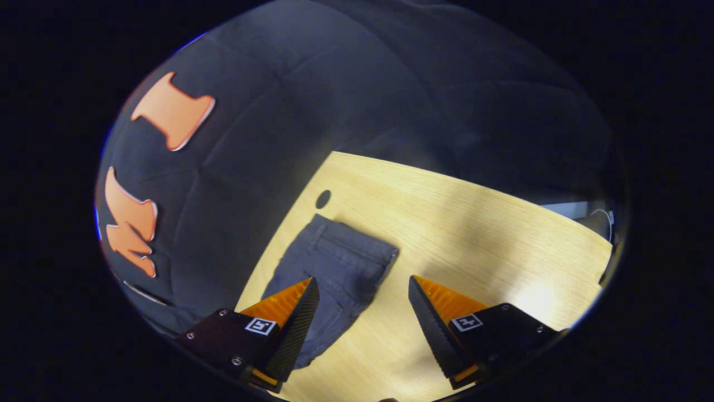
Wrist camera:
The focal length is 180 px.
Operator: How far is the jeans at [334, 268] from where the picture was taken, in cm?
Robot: Around 22.9 cm.
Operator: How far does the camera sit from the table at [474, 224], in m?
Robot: Depth: 0.149 m.
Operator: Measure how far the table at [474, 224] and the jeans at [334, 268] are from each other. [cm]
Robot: roughly 18.3 cm
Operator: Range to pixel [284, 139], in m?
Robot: Looks like 0.376 m.
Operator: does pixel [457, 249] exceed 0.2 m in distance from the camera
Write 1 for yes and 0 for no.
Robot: 0
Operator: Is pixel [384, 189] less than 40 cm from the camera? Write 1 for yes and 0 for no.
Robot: 1
